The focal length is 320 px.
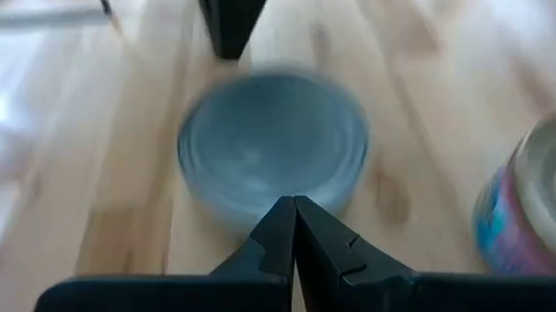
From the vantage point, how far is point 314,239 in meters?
0.075

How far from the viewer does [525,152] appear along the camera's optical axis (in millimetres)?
126

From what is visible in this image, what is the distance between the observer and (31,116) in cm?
20.2

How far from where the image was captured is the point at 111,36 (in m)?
0.248

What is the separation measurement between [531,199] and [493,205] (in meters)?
0.017

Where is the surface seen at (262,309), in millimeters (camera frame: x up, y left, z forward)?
(-17, 2, 35)

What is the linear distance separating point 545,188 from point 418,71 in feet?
0.388

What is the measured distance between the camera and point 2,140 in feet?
0.627

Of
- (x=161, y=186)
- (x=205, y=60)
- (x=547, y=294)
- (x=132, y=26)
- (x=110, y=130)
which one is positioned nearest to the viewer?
(x=547, y=294)

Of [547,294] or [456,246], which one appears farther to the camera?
[456,246]

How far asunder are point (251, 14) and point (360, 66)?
0.286 feet

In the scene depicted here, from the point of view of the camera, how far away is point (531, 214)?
112 millimetres

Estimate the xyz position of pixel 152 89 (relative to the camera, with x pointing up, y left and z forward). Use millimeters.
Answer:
(45, 85, 212)

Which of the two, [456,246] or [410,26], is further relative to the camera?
[410,26]

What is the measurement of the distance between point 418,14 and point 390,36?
0.039 m

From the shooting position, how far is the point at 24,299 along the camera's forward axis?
5.47 inches

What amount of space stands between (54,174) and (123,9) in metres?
0.167

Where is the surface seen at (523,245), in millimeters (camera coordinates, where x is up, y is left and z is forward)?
(-32, -87, 115)

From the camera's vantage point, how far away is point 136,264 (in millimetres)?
147

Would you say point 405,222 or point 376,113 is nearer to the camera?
point 405,222

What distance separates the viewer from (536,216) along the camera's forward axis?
112 millimetres

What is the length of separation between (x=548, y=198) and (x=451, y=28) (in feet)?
0.551

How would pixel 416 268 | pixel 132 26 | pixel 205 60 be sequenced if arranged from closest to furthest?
pixel 416 268 < pixel 205 60 < pixel 132 26
